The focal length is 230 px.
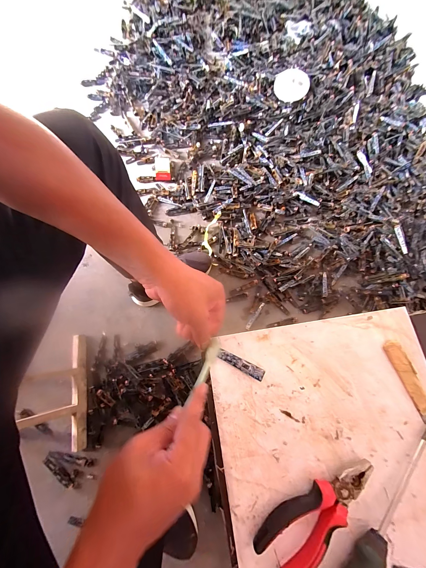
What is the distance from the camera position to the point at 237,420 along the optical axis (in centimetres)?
29.3

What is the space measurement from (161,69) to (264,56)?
0.48 m

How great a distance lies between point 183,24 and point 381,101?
39.20 inches

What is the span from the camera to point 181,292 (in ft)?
0.85

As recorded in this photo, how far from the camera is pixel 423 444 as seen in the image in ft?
0.95

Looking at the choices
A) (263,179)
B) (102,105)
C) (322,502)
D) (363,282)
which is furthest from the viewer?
(102,105)

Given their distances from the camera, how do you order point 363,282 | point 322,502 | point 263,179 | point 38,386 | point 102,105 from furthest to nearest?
point 102,105
point 263,179
point 363,282
point 38,386
point 322,502

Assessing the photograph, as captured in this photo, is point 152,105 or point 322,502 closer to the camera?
point 322,502

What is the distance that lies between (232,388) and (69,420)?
0.63 meters

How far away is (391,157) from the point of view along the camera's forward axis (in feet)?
3.13

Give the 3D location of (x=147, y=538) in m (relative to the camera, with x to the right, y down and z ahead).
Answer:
(-0.058, 0.226, 0.206)

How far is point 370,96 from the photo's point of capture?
1019 millimetres

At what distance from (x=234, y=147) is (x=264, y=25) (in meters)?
0.78

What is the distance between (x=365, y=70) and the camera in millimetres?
1045

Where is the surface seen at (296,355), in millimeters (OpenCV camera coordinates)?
(114, 99, 318)

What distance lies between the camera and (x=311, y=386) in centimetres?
30.8

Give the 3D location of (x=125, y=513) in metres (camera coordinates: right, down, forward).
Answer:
(-0.074, 0.196, 0.197)

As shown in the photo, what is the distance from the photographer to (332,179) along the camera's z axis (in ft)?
3.05

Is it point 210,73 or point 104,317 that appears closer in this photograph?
point 104,317

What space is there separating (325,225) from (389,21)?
1.13 meters

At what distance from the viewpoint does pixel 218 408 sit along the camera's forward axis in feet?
0.97

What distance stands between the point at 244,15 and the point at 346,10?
505 millimetres

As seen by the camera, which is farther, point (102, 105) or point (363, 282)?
point (102, 105)
